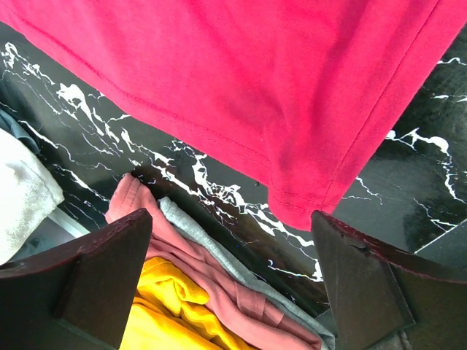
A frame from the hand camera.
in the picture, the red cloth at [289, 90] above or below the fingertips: Above
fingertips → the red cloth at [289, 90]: 72 mm
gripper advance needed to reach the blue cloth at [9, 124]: 182 mm
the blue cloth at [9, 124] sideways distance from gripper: Left by 268 mm
